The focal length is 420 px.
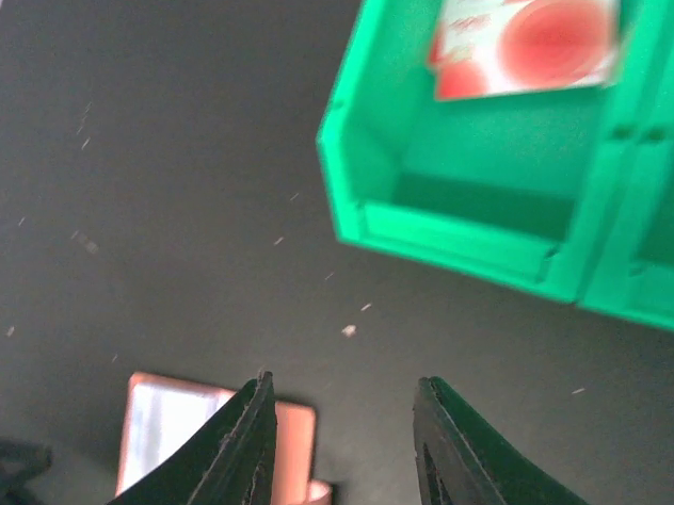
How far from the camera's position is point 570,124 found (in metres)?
0.217

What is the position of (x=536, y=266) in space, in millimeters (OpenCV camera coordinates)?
(86, 6, 180)

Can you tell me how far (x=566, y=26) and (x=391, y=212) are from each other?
13.3 cm

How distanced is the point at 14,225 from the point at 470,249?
0.475 meters

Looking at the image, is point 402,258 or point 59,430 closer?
point 402,258

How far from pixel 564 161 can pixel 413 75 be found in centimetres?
9.4

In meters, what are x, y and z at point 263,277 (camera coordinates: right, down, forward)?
(-0.050, 0.017, 0.288)

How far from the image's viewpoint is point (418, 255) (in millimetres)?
212

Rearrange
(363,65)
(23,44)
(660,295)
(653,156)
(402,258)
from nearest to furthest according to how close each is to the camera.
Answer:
1. (653,156)
2. (660,295)
3. (363,65)
4. (402,258)
5. (23,44)

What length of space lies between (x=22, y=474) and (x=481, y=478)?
34.9 cm

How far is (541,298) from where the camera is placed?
213mm

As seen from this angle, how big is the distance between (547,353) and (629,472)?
2.33 inches

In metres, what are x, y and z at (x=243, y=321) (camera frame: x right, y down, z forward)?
(-0.065, 0.048, 0.290)

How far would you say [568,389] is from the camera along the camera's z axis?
201 mm

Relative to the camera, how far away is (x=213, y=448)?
62 mm

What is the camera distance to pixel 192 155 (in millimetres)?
339

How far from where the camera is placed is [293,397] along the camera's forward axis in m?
0.264

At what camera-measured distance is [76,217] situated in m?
0.393

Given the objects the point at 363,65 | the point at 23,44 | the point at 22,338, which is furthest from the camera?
the point at 23,44

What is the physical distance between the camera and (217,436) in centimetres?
6.5

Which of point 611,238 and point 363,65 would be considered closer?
point 611,238

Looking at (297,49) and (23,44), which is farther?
(23,44)

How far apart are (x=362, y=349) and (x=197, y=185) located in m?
0.186
